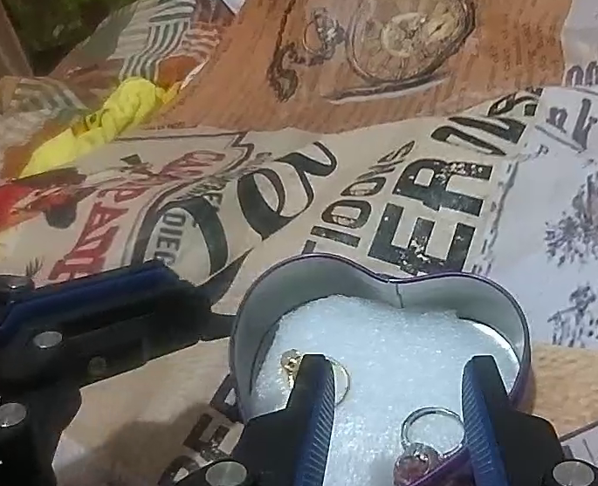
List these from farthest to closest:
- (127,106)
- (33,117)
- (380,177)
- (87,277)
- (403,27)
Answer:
(33,117), (127,106), (403,27), (380,177), (87,277)

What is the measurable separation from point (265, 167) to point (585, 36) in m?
0.279

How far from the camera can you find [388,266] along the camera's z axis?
0.227 metres

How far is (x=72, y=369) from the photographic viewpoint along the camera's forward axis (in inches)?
4.51

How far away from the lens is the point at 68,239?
31.7cm

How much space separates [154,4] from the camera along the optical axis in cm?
103.3

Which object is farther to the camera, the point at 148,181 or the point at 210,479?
the point at 148,181

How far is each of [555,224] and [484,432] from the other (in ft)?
0.506

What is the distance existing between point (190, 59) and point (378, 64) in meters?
0.529

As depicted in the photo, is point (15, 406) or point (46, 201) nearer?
point (15, 406)

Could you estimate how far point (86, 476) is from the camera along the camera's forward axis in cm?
18.7

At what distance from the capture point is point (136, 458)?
0.615 feet

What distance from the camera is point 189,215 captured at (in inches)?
11.84

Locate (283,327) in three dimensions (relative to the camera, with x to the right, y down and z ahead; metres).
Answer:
(-0.006, 0.031, 0.195)

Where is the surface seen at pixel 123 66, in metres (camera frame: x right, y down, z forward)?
(-0.348, -0.334, 0.968)

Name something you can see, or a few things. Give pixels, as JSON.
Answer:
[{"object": "gold ring", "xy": [338, 383]}]

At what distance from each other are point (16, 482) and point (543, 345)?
17.8 centimetres

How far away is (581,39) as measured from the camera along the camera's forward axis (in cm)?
36.5
